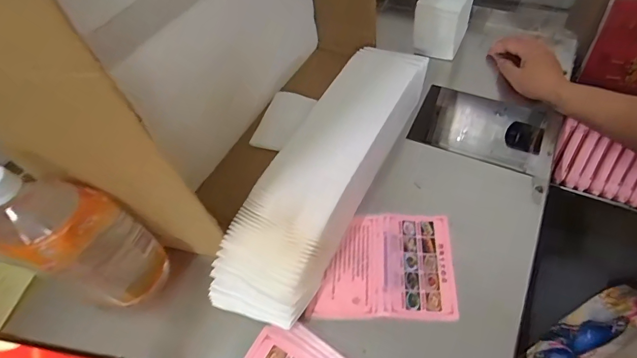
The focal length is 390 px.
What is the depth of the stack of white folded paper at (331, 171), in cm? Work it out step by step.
Endpoints: (386, 50), (244, 316)
True size ≈ 37.7 cm
Size in pixels = √((386 − 244)² + (316 − 50)²) = 302 px
Depth = focal length × true size / size in pixels = 390 × 37.7 / 302 = 48.7 cm
